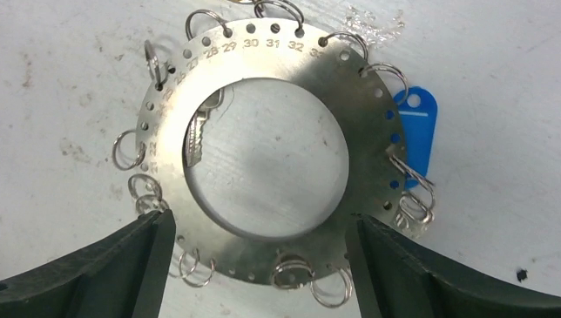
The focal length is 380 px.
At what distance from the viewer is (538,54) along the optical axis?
6.62 inches

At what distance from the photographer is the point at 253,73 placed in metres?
0.190

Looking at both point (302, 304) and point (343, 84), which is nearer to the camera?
point (343, 84)

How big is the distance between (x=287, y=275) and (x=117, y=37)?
0.157m

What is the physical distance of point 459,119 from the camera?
179 mm

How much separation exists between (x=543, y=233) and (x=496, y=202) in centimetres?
2.7

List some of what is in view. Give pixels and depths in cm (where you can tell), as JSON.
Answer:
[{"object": "keyring", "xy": [370, 129]}, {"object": "silver key", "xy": [198, 133], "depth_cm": 20.2}, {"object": "blue tag", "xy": [415, 125], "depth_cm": 18.1}]

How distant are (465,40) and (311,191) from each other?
9.9 centimetres

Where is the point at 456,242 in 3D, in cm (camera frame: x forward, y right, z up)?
(19.1, 8.8, -4.2)

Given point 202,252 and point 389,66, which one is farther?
point 202,252

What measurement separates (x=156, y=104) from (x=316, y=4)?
0.315ft

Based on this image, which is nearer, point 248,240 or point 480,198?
point 480,198

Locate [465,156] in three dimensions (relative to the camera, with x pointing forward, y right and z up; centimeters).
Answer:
(18.2, 8.8, 0.1)

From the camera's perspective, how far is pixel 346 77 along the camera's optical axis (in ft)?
0.593

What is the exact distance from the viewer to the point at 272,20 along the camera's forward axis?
18.3 cm

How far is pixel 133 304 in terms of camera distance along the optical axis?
4.05 inches

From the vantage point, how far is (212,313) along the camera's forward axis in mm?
224

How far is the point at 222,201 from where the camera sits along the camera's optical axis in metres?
0.208
